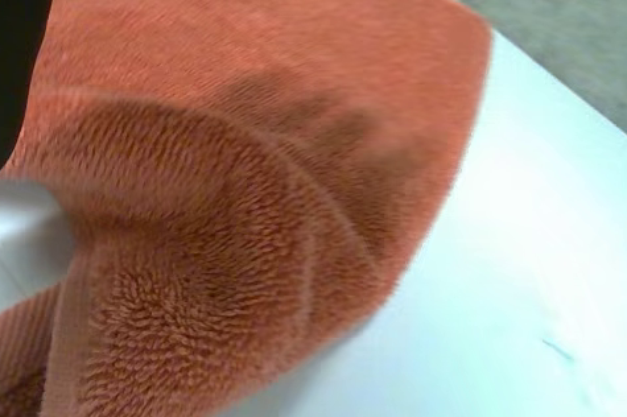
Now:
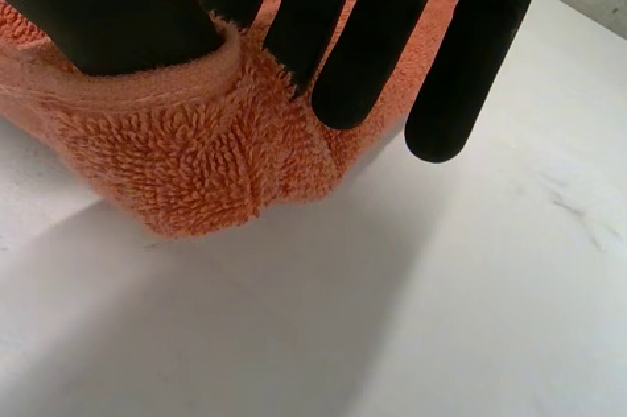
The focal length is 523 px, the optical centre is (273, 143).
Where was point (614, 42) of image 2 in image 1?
[614, 139]
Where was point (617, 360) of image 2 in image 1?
out of view
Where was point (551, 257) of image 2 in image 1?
out of view
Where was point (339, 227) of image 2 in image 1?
[291, 374]
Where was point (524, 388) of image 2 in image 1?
out of view
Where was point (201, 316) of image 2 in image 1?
out of view
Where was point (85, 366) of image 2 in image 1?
out of view
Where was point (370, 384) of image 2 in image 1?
out of view
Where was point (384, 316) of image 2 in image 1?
out of view
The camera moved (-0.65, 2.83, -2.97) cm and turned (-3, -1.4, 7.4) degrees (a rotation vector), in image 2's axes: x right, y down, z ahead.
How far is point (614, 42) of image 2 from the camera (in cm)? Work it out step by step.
In image 1: (614, 139)
Lens distortion: small
With the camera's turn undone = (614, 139) rotated by (3, 1.4, -7.4) degrees = (629, 66)
Disparity in y = 66 − 42 = 24 px
Pixels from centre = 66 − 143 = -77 px
Depth = (focal length × move down − pixels from centre × move ahead) ÷ disparity = (523 × 2.83 − (-77) × (-2.97)) ÷ 24 = (1480.09 − 228.69) ÷ 24 = 1251.4 ÷ 24 = 52.1 cm
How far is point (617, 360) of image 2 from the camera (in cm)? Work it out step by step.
In image 1: out of view, so can't triangulate
Estimated depth ≈ 18.2 cm
